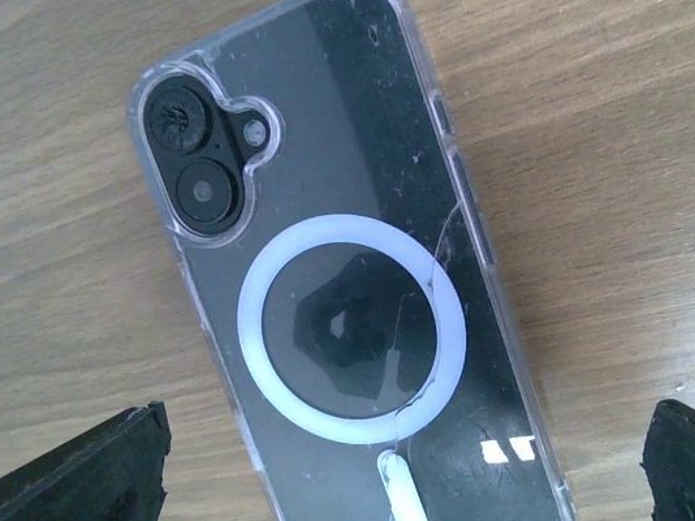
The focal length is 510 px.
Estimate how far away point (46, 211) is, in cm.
14.6
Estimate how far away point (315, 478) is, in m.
0.130
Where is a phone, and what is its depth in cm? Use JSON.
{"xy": [293, 136], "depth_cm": 11.6}
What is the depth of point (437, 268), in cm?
11.4
